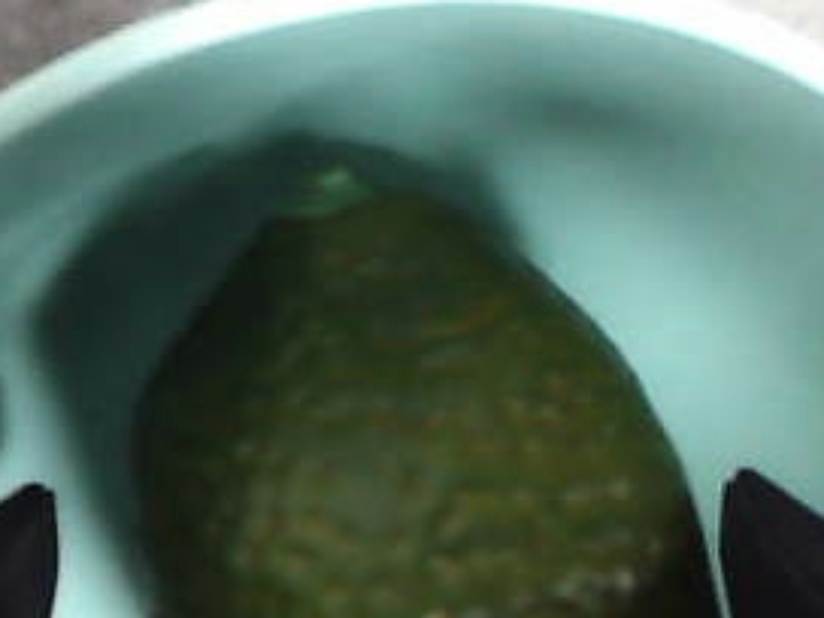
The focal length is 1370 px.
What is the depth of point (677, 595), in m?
0.105
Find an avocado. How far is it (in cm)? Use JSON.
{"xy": [437, 601], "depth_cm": 9.8}
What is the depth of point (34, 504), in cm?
11.6
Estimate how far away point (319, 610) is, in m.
0.100
